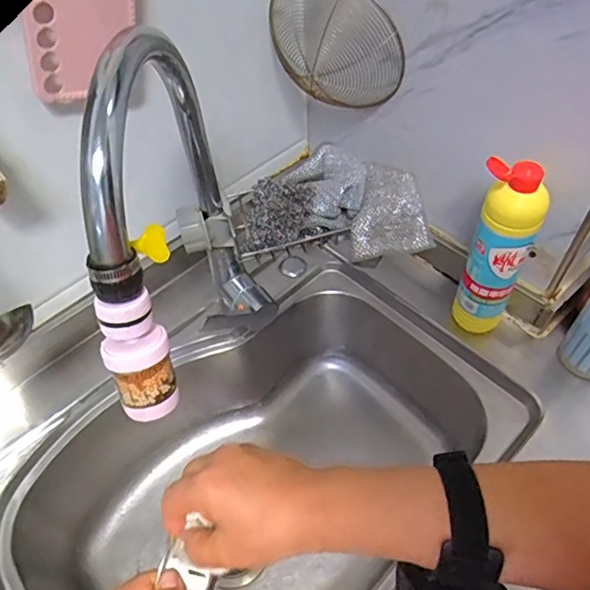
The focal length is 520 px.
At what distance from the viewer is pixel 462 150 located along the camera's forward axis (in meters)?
0.60

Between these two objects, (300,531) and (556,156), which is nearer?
(300,531)

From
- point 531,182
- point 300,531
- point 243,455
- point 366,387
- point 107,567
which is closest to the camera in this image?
point 300,531

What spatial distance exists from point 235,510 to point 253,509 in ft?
0.04

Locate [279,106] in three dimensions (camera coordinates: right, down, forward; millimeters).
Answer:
(-21, -258, 719)

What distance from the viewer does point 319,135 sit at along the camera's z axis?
30.25 inches

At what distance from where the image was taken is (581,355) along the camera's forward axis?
0.58 metres

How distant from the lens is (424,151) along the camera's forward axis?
63.6 centimetres

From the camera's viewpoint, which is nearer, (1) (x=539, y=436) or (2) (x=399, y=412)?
(1) (x=539, y=436)

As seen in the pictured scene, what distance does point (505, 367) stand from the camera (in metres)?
0.64

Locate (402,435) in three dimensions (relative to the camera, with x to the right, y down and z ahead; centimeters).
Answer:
(15.6, 20.5, 76.6)

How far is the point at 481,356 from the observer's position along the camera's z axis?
647mm

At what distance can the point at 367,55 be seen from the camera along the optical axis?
0.56 m

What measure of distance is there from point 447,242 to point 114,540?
0.61m

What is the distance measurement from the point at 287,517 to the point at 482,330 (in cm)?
41.6

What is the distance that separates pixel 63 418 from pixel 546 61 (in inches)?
25.34

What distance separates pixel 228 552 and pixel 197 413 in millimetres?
451

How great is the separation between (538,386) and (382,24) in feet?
1.43

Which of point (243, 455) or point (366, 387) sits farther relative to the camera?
point (366, 387)

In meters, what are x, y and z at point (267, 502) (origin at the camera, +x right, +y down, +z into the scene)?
(-0.017, 0.130, 0.328)

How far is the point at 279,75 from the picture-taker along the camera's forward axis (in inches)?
26.83

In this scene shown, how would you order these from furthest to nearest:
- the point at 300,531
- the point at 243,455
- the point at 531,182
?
1. the point at 531,182
2. the point at 243,455
3. the point at 300,531

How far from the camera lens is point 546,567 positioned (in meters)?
0.30
